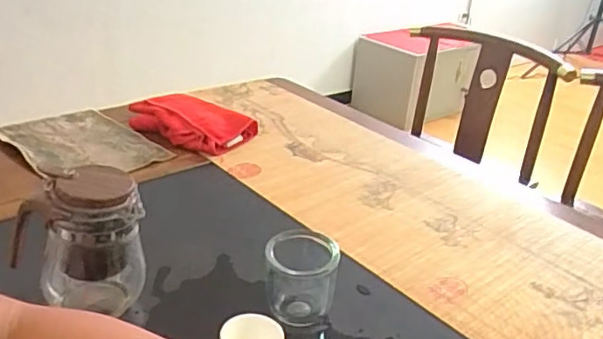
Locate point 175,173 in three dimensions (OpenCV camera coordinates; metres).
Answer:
(-0.190, 0.006, 0.864)

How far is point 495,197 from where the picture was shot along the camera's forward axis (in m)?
0.84

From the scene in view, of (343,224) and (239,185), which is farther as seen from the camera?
(239,185)

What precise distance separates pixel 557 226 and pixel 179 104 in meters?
0.62

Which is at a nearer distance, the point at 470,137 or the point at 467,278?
the point at 467,278

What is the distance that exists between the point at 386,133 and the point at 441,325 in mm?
537

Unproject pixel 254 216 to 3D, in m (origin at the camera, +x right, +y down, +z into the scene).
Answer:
(-0.062, 0.062, 0.769)

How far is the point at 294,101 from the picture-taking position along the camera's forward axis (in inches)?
44.19

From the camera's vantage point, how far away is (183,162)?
34.83 inches

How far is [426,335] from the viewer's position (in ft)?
1.89

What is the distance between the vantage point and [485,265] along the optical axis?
687mm

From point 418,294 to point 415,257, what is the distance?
0.07 m

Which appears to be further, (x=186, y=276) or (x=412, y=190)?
(x=412, y=190)

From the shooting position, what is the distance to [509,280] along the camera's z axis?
66.0 centimetres

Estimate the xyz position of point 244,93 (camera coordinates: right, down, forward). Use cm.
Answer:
(-11.4, -15.1, 115.1)

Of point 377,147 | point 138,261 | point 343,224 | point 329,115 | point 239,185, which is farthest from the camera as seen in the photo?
point 329,115

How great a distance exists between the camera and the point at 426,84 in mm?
1543

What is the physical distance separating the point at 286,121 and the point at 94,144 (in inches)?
12.97

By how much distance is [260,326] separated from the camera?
50.9cm

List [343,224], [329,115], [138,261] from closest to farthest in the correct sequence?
[138,261] < [343,224] < [329,115]

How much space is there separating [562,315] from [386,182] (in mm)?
314

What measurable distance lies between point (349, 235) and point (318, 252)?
128mm

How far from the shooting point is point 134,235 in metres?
0.56
